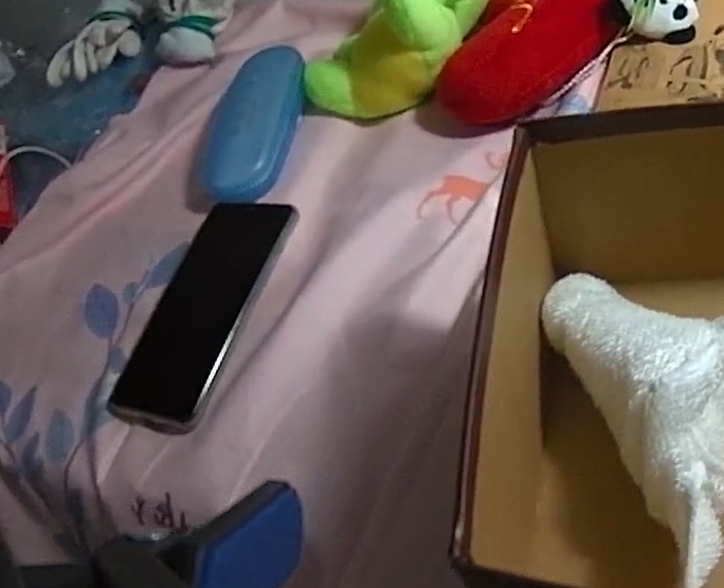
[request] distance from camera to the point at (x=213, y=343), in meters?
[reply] 0.480 m
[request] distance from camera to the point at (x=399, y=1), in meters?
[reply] 0.510 m
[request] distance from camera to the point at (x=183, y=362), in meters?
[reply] 0.480 m
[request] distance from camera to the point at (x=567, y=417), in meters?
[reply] 0.355 m
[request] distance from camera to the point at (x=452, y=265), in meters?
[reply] 0.460 m
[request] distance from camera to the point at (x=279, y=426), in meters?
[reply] 0.433 m
